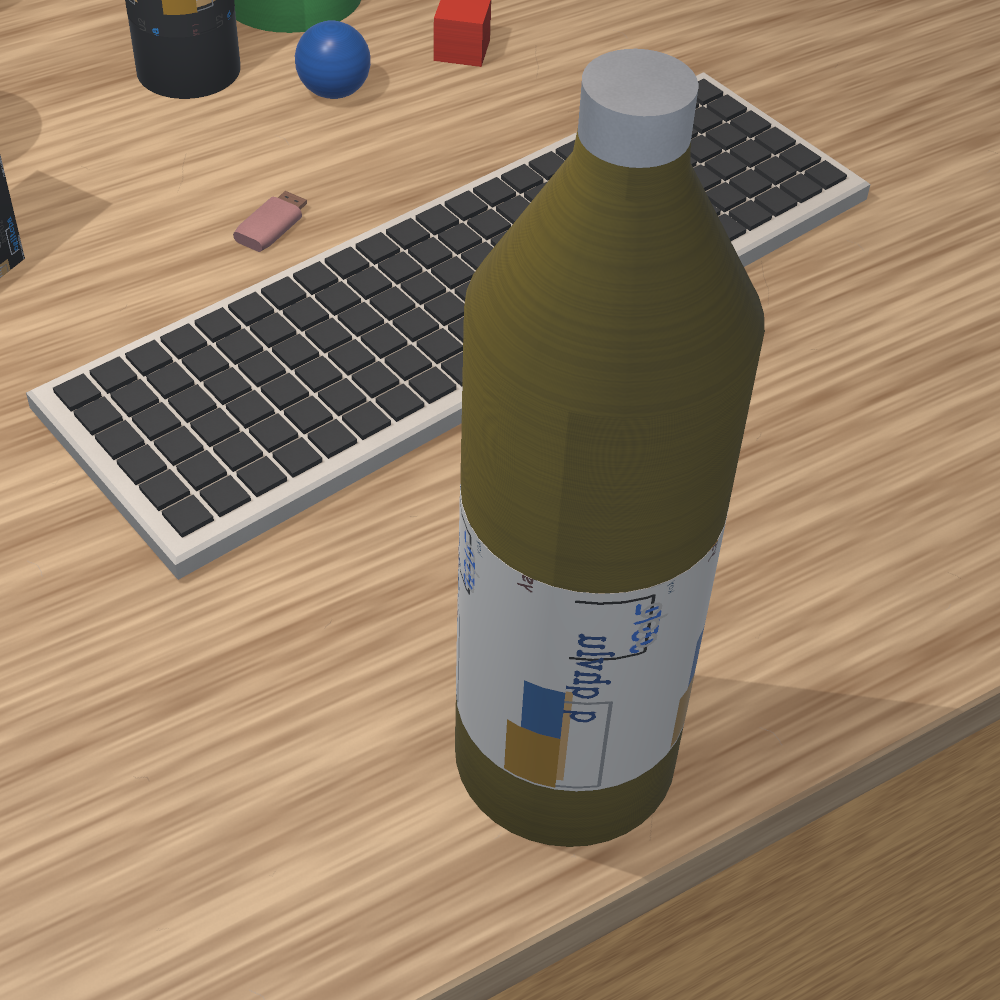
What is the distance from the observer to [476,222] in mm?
845

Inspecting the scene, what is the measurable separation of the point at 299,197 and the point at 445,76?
0.145 m

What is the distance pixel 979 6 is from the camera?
3.376 ft

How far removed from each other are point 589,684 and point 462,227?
0.361 m

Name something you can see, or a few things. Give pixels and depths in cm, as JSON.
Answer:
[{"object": "bottle", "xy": [597, 466], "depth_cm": 46.7}, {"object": "keyboard", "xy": [364, 345], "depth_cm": 78.6}]

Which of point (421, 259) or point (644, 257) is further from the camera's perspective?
point (421, 259)

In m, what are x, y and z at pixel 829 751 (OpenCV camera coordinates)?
(0.132, 0.101, 0.658)

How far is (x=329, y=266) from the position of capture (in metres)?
0.822

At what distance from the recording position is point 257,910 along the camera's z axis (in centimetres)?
60.4

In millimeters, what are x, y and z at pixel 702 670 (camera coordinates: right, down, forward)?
(84, 71, 683)

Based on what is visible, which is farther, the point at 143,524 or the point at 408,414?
the point at 408,414

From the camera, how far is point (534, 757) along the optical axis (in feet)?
1.917

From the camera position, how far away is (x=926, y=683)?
26.84 inches

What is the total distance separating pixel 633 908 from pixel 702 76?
1.682ft

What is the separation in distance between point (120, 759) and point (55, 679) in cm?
4.9

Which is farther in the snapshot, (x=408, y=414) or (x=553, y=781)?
(x=408, y=414)

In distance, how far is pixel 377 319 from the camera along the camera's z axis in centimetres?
79.4

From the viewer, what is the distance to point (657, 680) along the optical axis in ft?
1.826
